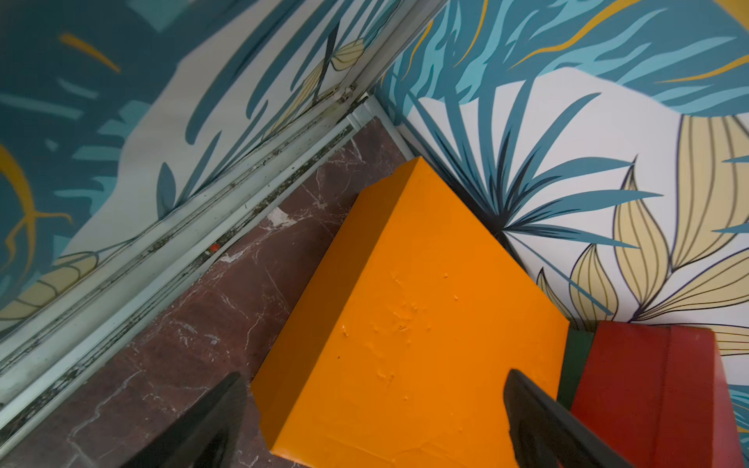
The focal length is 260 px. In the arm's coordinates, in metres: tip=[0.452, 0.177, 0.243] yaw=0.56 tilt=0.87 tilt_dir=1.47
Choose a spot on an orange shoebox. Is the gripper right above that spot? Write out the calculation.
Orange shoebox: pixel (419, 314)
Going straight down, the gripper lands at: (248, 317)
Offset right in the picture ≈ 0.124 m
Offset up in the picture ≈ 0.005 m
Picture right, in the arm's axes = (cos(yaw), sin(yaw)) = (cos(0.56), sin(0.56)) = (0.847, 0.531)
Picture up, in the arm's axes = (-sin(yaw), cos(yaw)) = (-0.531, 0.847)
Move = offset right × picture right + offset up × picture up = 0.124 × (0.847, 0.531) + 0.005 × (-0.531, 0.847) = (0.102, 0.070) m
Target = tip + move = (0.452, 0.177) + (0.102, 0.070) = (0.554, 0.247) m
Length of the move = √(0.102² + 0.070²) = 0.124 m
Lined up (within 0.02 m)? 0.124 ≥ 0.02, so no
